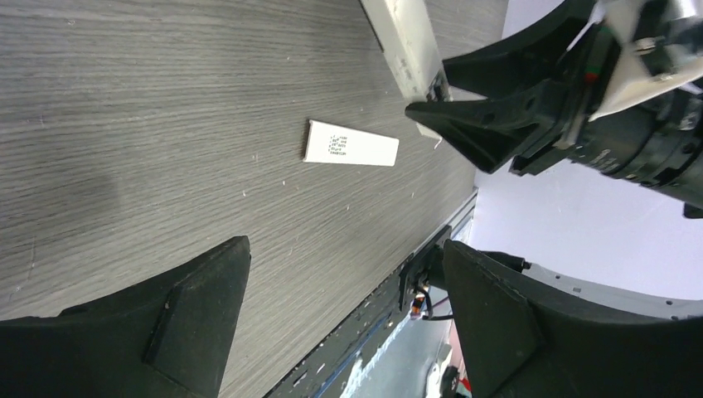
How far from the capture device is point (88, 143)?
13.7 centimetres

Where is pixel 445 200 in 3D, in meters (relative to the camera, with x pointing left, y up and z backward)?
(-0.159, -0.001, -0.607)

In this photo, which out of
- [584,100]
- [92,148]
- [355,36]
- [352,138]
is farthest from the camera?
[352,138]

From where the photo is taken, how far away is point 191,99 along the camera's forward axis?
0.555ft

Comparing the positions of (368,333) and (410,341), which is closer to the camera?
(368,333)

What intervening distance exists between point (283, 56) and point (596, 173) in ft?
2.275

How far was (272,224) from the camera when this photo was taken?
24.1 cm

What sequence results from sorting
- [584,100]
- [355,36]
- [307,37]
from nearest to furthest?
1. [584,100]
2. [307,37]
3. [355,36]

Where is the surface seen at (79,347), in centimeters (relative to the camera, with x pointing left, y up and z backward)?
(4.3, -2.3, -5.6)

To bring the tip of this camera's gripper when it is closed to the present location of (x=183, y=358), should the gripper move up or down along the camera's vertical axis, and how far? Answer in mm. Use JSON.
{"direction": "down", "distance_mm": 22}

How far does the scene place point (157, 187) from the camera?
16.5 cm

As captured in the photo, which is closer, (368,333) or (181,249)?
(181,249)

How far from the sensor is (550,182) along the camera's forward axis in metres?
0.729

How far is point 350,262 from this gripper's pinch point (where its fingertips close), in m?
0.212

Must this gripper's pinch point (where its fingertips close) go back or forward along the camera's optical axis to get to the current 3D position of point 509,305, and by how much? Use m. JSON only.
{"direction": "back", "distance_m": 0.064}

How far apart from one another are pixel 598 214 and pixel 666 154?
0.601m

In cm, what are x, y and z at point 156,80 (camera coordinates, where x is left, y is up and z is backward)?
(8.4, 5.1, -15.3)

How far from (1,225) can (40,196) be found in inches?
0.55

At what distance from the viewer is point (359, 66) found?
284 mm

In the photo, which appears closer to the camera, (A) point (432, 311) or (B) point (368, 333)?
(B) point (368, 333)

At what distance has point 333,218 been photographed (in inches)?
12.07

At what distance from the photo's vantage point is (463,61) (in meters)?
0.253

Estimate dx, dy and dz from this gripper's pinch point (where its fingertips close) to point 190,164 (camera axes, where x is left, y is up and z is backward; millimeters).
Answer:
(77, 36, -28)

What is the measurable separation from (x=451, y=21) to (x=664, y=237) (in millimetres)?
583

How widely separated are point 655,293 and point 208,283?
870 millimetres

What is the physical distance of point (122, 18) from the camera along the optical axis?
13.6 centimetres

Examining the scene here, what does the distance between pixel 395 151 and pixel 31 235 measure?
30.0 centimetres
